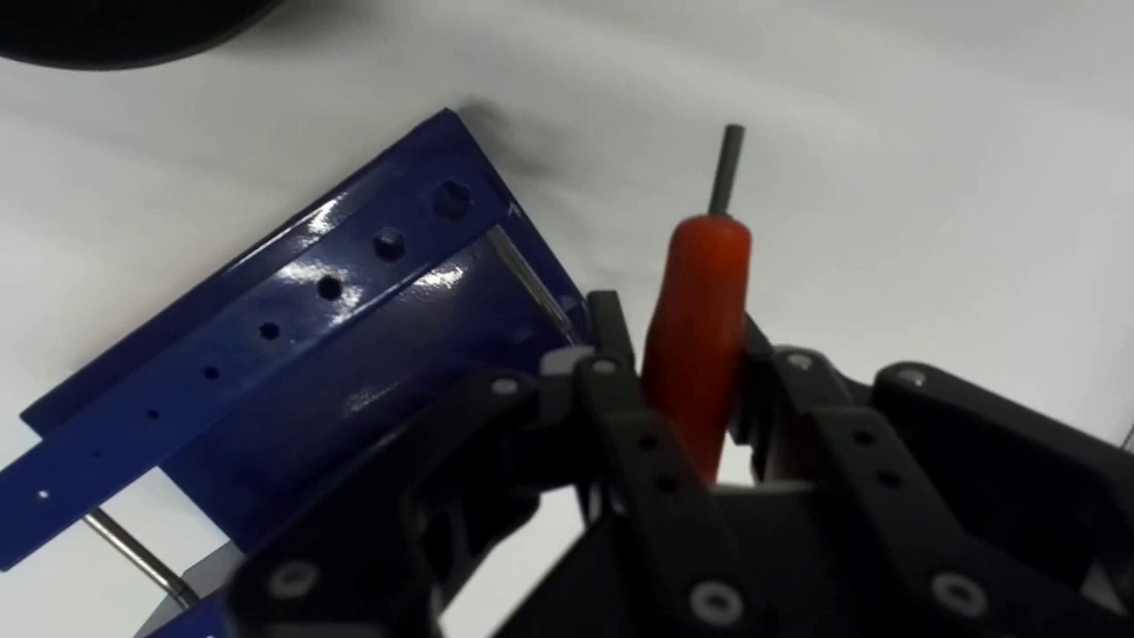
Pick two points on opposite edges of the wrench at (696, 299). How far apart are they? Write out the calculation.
Physical span ≈ 1.9 cm
Edges: (660, 293), (745, 309)
Span in the image = √((745 − 660)² + (309 − 293)²) = 86 px
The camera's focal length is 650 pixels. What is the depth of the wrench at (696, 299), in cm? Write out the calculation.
Depth = focal length × physical span / span in the image = 650 × 1.9 / 86 = 14.4 cm
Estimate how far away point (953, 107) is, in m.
0.270
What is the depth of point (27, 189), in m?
0.266
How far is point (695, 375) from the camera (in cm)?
14.0
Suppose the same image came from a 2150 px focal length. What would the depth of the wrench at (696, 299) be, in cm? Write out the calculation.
Depth = focal length × physical span / span in the image = 2150 × 1.9 / 86 = 47.5 cm
